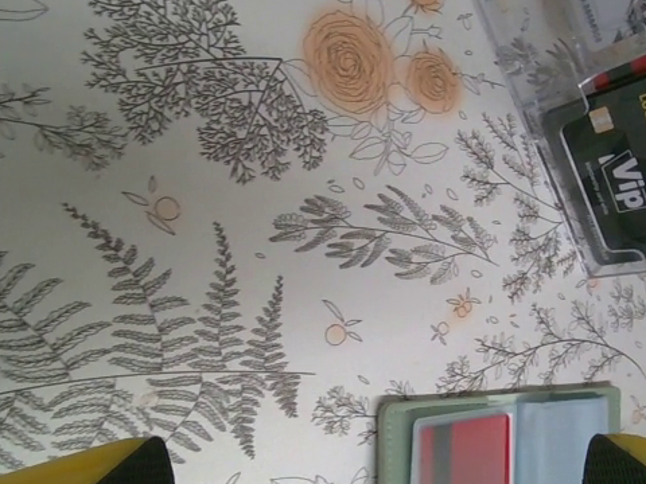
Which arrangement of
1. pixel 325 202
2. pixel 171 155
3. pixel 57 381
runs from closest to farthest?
pixel 57 381 → pixel 171 155 → pixel 325 202

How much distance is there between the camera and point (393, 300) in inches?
8.14

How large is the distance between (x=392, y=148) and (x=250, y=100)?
6.0 centimetres

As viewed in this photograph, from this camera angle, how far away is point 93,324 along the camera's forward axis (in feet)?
0.511

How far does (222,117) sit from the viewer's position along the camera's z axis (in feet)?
0.588

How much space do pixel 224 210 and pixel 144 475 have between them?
10.4cm

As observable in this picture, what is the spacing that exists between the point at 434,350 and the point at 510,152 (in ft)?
0.338

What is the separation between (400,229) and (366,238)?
17 millimetres

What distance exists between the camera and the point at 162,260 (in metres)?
0.166

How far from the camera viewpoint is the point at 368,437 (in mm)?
196

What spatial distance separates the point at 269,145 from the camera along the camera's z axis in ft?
0.612

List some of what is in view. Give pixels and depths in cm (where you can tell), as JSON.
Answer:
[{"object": "black VIP card", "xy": [639, 174], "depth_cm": 23.4}, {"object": "clear plastic rack", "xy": [525, 66]}]

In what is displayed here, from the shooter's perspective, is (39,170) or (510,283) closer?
(39,170)

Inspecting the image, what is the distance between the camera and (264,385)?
0.586 feet

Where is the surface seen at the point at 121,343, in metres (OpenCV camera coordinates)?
(-0.059, 0.030, 0.159)

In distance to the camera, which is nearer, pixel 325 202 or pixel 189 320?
pixel 189 320

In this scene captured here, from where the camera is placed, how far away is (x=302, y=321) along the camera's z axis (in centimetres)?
18.7

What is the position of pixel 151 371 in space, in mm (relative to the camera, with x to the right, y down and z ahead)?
(-52, 40, 162)
